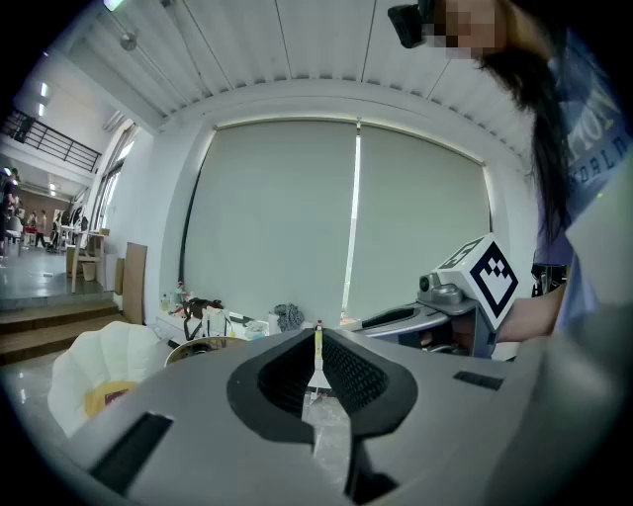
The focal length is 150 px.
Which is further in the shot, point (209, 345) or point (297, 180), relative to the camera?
point (297, 180)

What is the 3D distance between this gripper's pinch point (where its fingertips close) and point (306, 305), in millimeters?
1138

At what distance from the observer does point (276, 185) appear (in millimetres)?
1256

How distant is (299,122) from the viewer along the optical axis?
1296 mm

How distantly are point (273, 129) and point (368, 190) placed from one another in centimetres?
121.6

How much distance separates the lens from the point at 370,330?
0.137 meters

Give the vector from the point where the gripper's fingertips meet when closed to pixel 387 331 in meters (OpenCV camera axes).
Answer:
(0.056, 0.019, 0.014)

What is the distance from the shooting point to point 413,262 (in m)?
1.159

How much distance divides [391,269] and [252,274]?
1174 millimetres

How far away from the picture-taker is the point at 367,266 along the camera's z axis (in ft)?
3.859

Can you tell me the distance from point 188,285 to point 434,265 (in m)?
2.438

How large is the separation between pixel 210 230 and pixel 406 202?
1886 mm

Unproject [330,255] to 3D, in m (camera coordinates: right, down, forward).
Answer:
(0.095, 0.011, 1.193)

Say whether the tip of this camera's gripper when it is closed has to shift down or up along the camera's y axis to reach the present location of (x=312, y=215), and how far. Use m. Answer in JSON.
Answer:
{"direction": "up", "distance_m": 0.372}

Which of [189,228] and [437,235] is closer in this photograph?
[437,235]

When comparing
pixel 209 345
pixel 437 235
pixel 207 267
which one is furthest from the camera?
pixel 207 267

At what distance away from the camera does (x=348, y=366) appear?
7.8cm

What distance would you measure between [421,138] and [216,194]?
230.8 centimetres

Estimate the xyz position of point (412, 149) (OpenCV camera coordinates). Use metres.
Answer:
(0.984, -1.098, 1.226)

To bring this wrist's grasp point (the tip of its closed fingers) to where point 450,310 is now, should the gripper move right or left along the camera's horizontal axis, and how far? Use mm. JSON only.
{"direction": "right", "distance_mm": 114}

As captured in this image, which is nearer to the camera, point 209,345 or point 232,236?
point 209,345

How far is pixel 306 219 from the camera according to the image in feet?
4.006

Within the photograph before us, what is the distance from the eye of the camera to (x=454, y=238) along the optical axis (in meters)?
1.151

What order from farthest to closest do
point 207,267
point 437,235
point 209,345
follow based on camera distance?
point 207,267 > point 437,235 > point 209,345

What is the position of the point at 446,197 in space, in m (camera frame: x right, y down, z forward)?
(1.280, -0.574, 1.179)

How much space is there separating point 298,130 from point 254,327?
1917mm

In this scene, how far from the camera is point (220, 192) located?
129.9 centimetres
